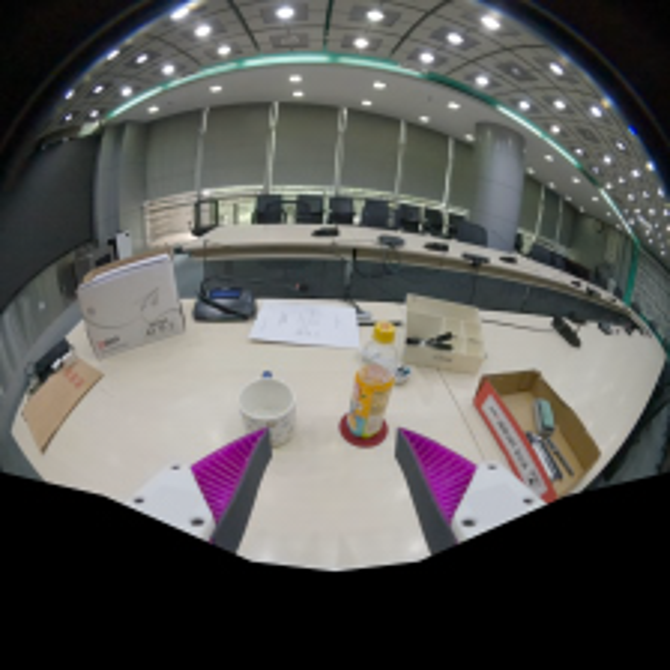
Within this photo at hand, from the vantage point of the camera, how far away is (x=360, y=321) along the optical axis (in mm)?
791

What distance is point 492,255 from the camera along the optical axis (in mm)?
2263

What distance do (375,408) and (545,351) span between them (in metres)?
0.800

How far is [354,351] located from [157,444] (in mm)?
509

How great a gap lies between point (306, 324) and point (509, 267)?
84.64 inches

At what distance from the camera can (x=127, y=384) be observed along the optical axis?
468mm

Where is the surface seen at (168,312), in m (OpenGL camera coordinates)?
(-0.462, 0.060, -0.619)

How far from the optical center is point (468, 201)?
213.12 inches

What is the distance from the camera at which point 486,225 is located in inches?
142.78

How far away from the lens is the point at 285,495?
33.3 cm

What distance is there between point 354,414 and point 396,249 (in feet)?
5.449

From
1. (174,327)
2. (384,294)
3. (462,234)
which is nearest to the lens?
(174,327)

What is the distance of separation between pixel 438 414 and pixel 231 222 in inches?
202.74

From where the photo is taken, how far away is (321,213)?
4482mm

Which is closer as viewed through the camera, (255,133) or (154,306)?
(154,306)

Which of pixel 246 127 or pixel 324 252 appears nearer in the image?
pixel 324 252

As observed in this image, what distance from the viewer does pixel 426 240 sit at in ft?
7.582

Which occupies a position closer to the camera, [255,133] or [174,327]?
[174,327]

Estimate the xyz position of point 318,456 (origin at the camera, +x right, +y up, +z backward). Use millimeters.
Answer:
(-28, -202, -401)

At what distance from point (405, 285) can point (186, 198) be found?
4475 millimetres

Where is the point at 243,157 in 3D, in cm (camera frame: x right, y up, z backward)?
(-173.0, 334.3, -386.5)

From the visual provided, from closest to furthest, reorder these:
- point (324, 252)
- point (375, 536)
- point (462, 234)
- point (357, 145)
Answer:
point (375, 536), point (324, 252), point (462, 234), point (357, 145)

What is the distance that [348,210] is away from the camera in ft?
15.123
